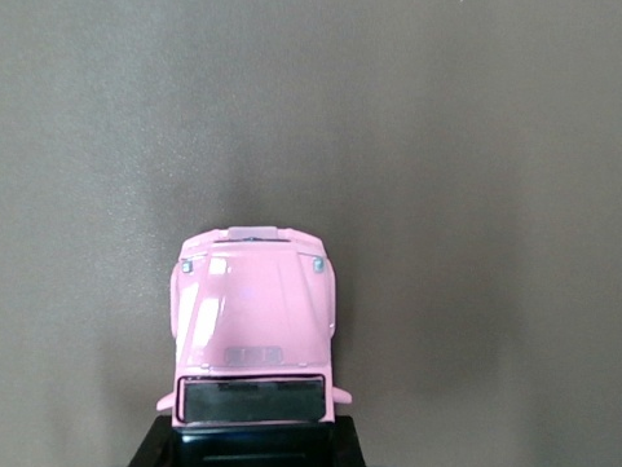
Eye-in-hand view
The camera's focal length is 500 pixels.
**Question:** Point to the pink hood. Don't guess: give none if it isn't shown.
**Answer:** [252, 304]

